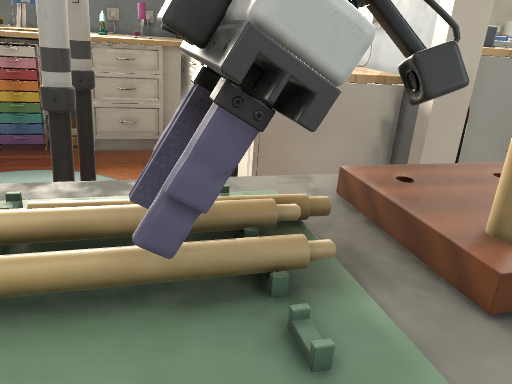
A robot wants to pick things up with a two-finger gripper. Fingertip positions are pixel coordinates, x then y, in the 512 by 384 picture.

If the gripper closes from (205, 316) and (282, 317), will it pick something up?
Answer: No

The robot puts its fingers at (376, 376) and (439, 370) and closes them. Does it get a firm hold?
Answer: No

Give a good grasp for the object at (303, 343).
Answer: [[274, 346], [340, 338]]

